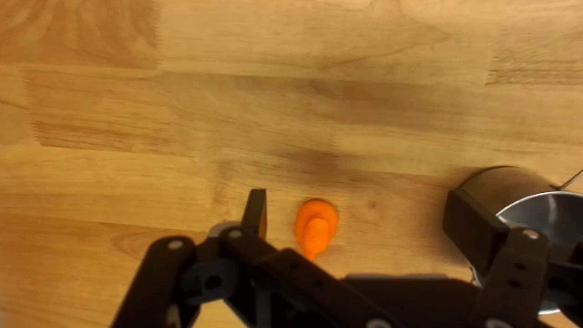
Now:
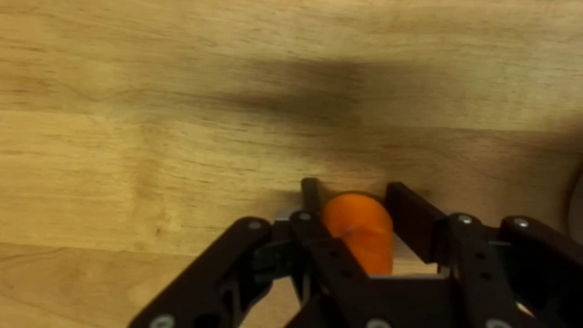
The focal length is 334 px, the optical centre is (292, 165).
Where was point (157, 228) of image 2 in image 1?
[224, 219]
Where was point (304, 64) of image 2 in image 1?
[308, 137]
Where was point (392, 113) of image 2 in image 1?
[354, 163]
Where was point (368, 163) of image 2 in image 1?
[341, 188]
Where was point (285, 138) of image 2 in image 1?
[297, 174]
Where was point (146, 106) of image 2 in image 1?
[222, 154]
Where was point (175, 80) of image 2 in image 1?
[239, 142]
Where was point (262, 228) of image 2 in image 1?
on the gripper
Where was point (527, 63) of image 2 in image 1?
[423, 141]
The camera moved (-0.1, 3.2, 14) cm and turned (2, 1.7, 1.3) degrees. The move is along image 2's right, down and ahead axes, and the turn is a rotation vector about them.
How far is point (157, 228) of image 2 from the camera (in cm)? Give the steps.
Same point in image 1: (224, 219)
Lens distortion: small
Without the rotation = (224, 219) rotated by (-2, -1.7, -1.3) degrees = (215, 233)
Shift in x = 215 − 157 = 58 px
Pixels from centre = 215 − 292 = -77 px
Depth = (focal length × move right − pixels from centre × move ahead) / shift = (334 × (-0.1) − (-77) × 14) / 58 = (-33.4 − (-1078)) / 58 = 1044.6 / 58 = 18.0 cm
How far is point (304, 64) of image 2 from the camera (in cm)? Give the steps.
Same point in image 1: (308, 137)
Lens distortion: small
Without the rotation = (308, 137) rotated by (-2, -1.7, -1.3) degrees = (298, 148)
Shift in y = 148 − 64 = 84 px
Pixels from centre = 148 − 165 = -17 px
Depth = (focal length × move down − pixels from centre × move ahead) / shift = (334 × 3.2 − (-17) × 14) / 84 = (1068.8 − (-238)) / 84 = 1306.8 / 84 = 15.6 cm
